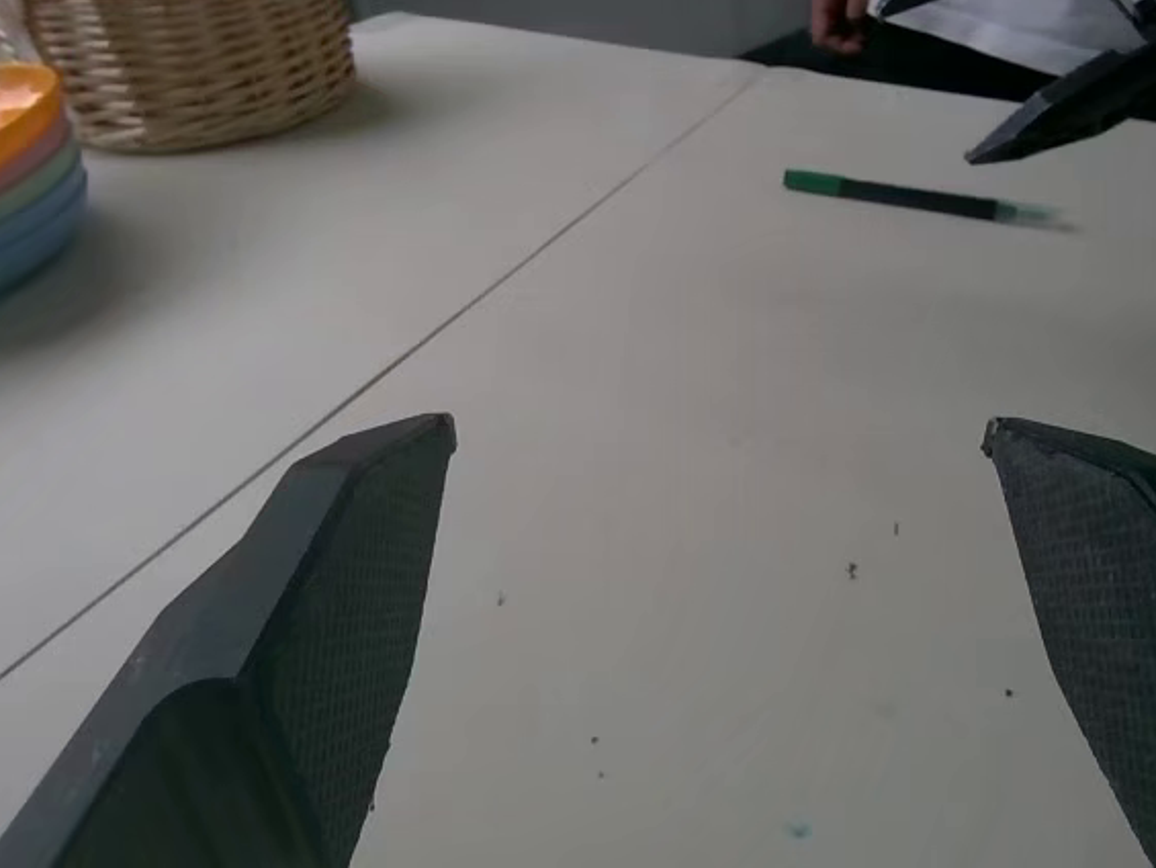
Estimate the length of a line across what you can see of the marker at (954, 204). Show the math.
True size ~ 14.5 cm
Opposite edges: (782, 177), (1075, 223)
Apparent size = sqrt((1075 - 782)**2 + (223 - 177)**2) = 297 px
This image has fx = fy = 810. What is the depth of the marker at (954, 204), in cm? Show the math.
Depth = focal length * true size / apparent size = 810 * 14.5 / 297 = 39.5 cm
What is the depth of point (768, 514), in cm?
23.9
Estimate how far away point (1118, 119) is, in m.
0.259
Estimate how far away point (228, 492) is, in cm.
24.8
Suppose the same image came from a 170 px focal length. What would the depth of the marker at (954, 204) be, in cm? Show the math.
Depth = focal length * true size / apparent size = 170 * 14.5 / 297 = 8.3 cm
